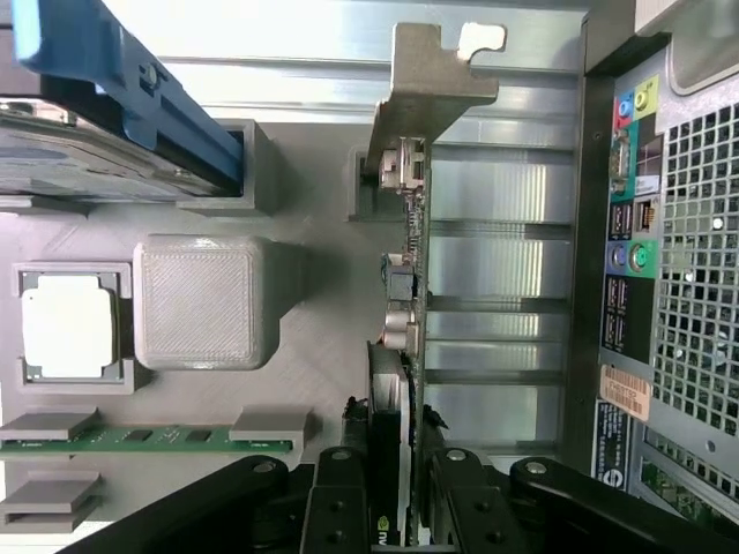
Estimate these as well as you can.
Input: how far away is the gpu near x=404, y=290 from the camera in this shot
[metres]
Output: 0.14
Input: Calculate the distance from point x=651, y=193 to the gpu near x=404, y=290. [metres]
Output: 0.13
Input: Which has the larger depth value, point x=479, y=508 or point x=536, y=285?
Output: point x=536, y=285
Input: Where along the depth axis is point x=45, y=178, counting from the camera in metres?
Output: 0.16
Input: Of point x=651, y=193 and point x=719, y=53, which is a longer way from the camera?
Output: point x=651, y=193
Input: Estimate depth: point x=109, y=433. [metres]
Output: 0.22
